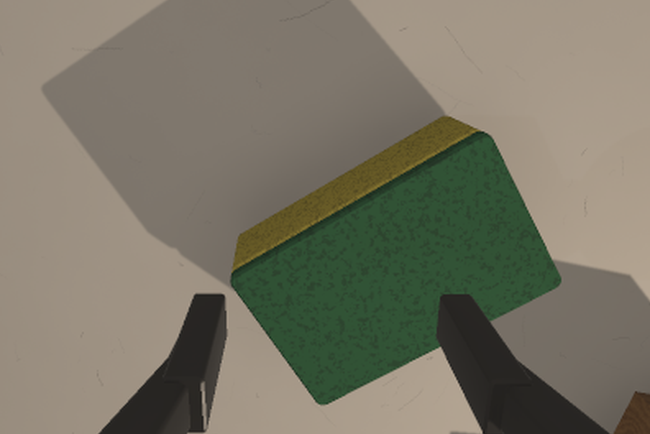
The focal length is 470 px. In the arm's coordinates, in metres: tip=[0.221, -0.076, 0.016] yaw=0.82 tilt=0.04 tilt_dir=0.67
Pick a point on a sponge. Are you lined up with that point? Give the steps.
Sponge: at (391, 257)
Where the gripper would land: (306, 193)
Gap right in the picture ≈ 0.028 m
Gap up in the picture ≈ -0.011 m
Picture right, in the arm's axes = (cos(yaw), sin(yaw)) = (cos(0.82), sin(0.82)) = (0.682, 0.731)
Picture up, in the arm's axes = (-sin(yaw), cos(yaw)) = (-0.731, 0.682)
Move = gap right × picture right + gap up × picture up = 0.028 × (0.682, 0.731) + (-0.011) × (-0.731, 0.682) = (0.027, 0.013) m
New position = tip + move = (0.221, -0.076) + (0.027, 0.013) = (0.248, -0.063) m
Length of the move = √(0.027² + 0.013²) = 0.030 m
Lined up (within 0.02 m)? 0.030 ≥ 0.02, so no
